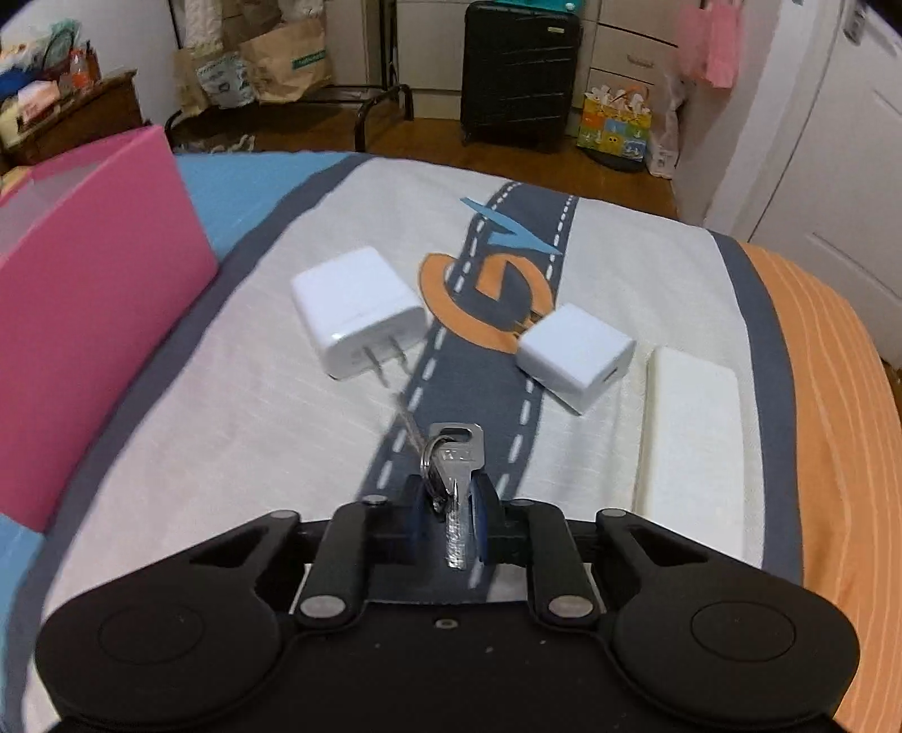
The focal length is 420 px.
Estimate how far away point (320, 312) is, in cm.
18.0
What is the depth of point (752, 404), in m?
0.178
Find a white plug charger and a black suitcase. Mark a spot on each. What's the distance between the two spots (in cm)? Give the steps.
White plug charger: at (357, 313), depth: about 17.8 cm
Black suitcase: at (519, 74), depth: about 102.8 cm
Offset in the image plane: about 99.4 cm
Depth offset = 102.8 - 17.8 = 85.0 cm
Straight-line distance = sqrt(offset in the image plane^2 + depth offset^2) = sqrt(99.4^2 + 85.0^2) = 130.8 cm
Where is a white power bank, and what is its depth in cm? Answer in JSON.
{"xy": [693, 445], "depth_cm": 15.6}
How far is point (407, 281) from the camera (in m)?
0.223
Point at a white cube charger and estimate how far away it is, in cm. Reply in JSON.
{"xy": [574, 350], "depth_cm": 17.5}
